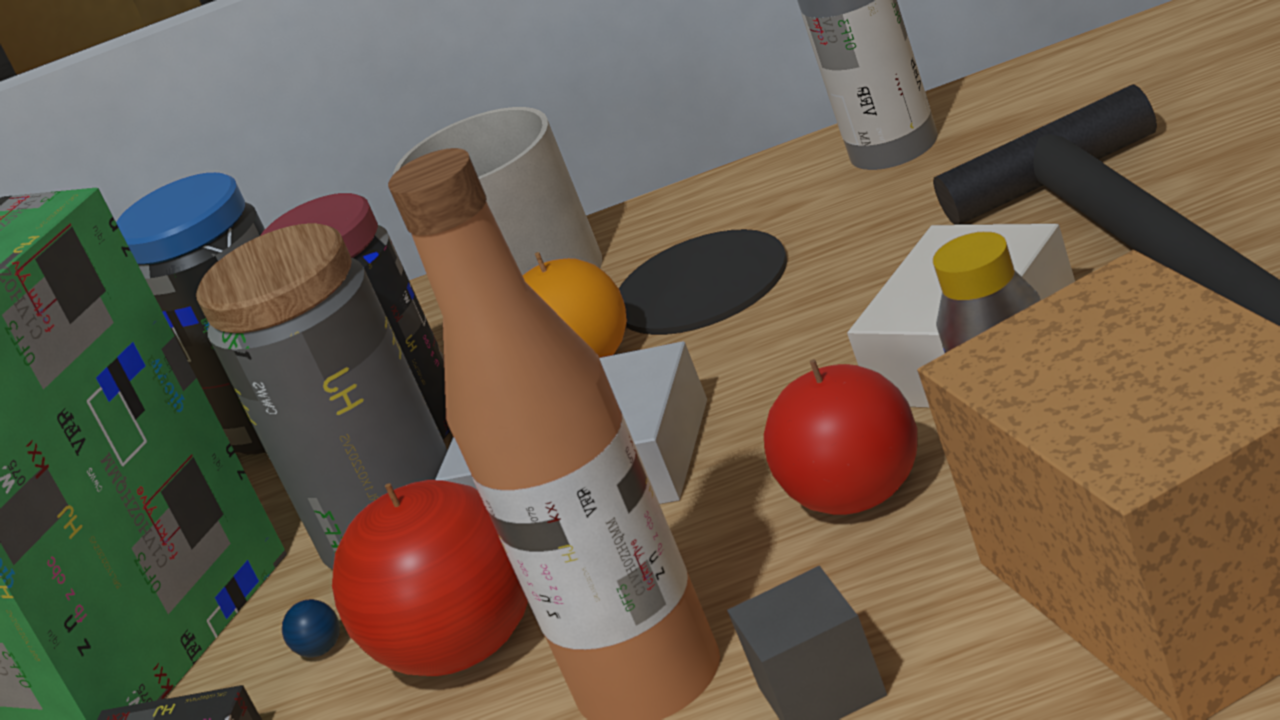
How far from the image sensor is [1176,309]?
0.807m

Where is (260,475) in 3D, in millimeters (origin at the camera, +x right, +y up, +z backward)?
(-191, -58, -1140)

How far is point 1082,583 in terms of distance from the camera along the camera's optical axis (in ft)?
2.571

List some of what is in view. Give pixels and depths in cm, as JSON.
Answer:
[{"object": "jar", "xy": [319, 375], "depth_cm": 96.4}, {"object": "bottle", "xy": [555, 463], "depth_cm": 80.7}]

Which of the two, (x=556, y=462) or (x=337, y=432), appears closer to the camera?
(x=556, y=462)

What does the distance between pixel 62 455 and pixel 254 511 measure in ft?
0.395

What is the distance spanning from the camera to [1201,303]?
2.642 feet

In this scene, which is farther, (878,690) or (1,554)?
(1,554)

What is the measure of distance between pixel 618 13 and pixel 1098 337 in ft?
2.340

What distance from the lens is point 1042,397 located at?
789 mm

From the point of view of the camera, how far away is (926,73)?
150.8cm

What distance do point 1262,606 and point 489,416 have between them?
271 millimetres

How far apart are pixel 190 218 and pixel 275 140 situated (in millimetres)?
390

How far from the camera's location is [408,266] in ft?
5.027

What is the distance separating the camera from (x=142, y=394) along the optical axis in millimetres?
987

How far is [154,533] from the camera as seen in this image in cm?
99.1

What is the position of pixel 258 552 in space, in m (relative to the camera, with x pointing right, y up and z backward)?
(-0.176, -0.089, -1.046)
